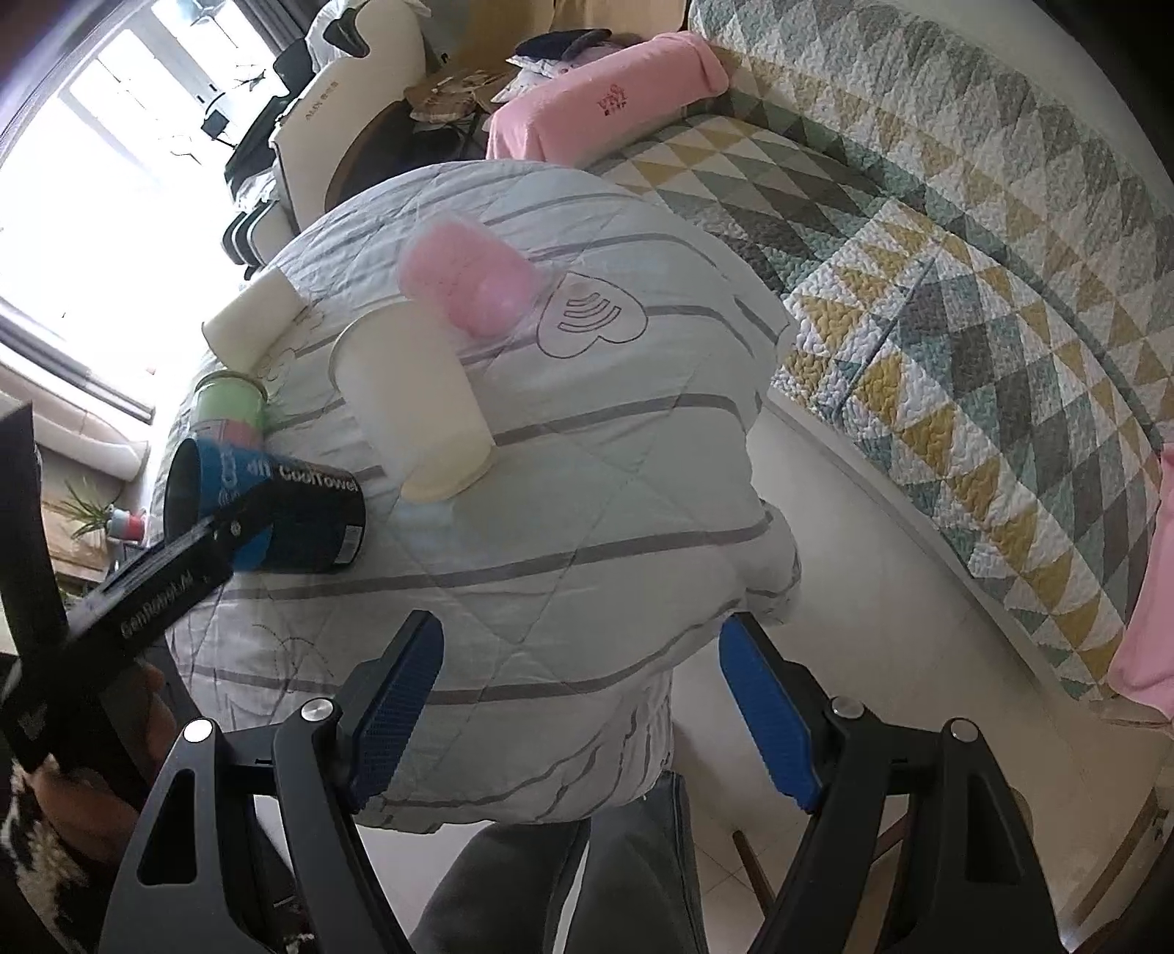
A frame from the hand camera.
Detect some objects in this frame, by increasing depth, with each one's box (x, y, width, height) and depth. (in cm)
- white cup: [329, 301, 166, 202]; 19.8 cm
- blue cylindrical container: [164, 437, 201, 136]; 20.4 cm
- pink plastic cup: [398, 215, 147, 123]; 21.2 cm
- white cup: [202, 268, 103, 106]; 28.7 cm

